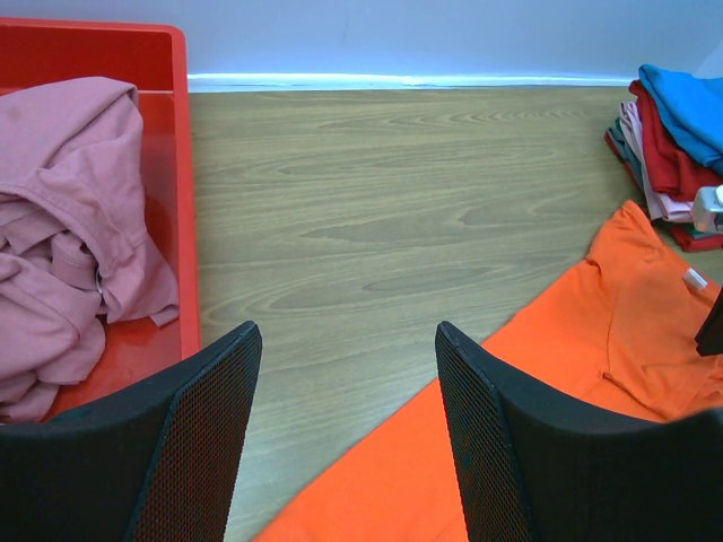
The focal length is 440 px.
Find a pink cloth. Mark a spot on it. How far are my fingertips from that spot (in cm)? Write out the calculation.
Where the fingertips would meet: pixel (345, 332), depth: about 14.9 cm
Pink cloth: pixel (81, 259), depth: about 33.2 cm
Ahead = object depth - fingertip depth = 33.2 - 14.9 = 18.3 cm
Right of the fingertips: about -20.8 cm
Down from the fingertips: about -3.2 cm
Straight-line distance = sqrt(ahead^2 + right^2 + down^2) = sqrt(18.3^2 + (-20.8)^2 + (-3.2)^2) = 27.9 cm
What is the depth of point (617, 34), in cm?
69.0
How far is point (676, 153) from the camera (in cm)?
54.3
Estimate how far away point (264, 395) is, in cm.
38.5
